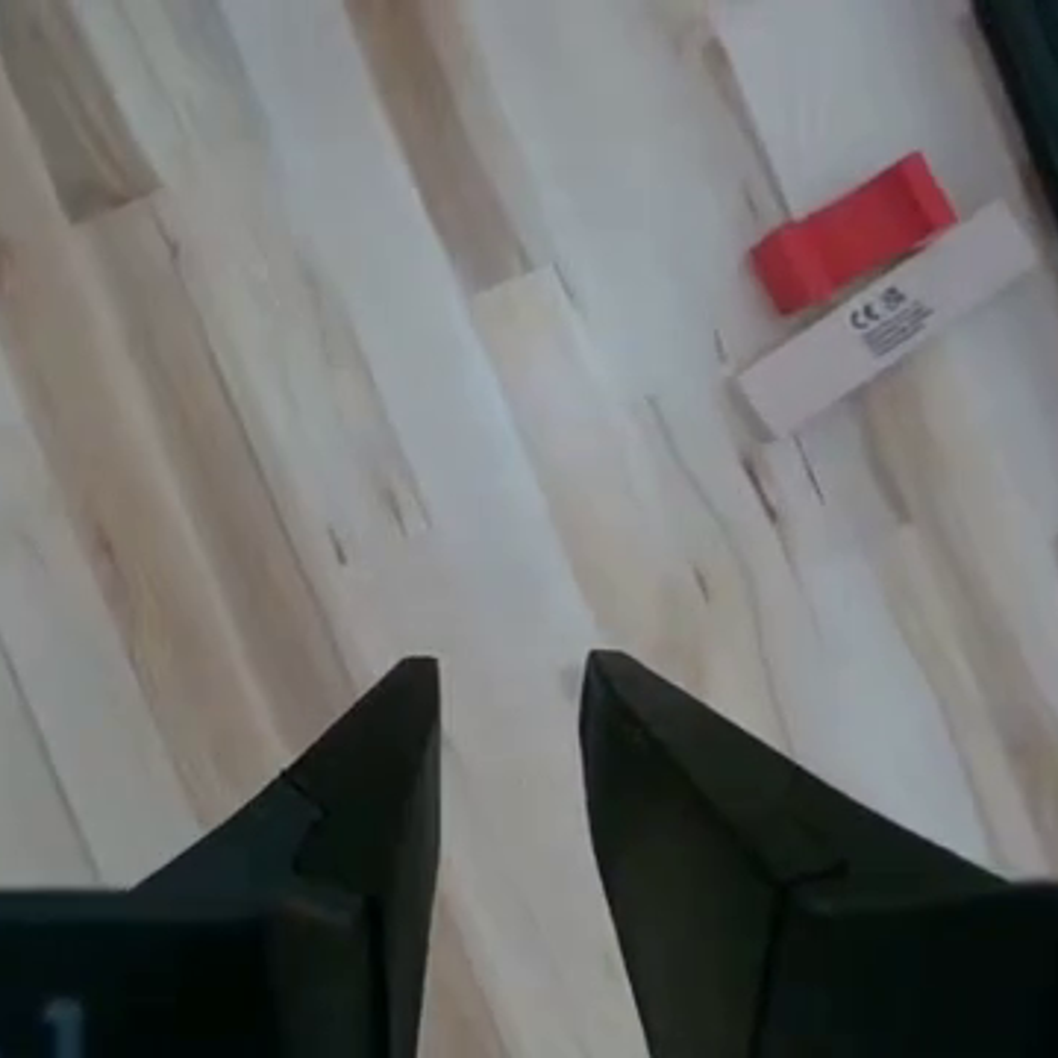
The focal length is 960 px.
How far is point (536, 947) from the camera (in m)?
0.378
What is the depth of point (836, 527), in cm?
37.4
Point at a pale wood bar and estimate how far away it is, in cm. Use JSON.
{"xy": [886, 318], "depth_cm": 36.2}
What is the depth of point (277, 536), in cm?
37.6
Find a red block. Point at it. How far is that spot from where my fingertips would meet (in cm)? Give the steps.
Where the fingertips would meet: pixel (510, 698), depth ≈ 10.9 cm
Red block: pixel (847, 227), depth ≈ 35.9 cm
Forward = object depth − fingertip depth = 35.9 − 10.9 = 25.0 cm
Right of the fingertips ≈ 15.2 cm
Down from the fingertips ≈ -13.4 cm
Total distance = √(forward² + right² + down²) = √(25.0² + 15.2² + (-13.4)²) = 32.2 cm
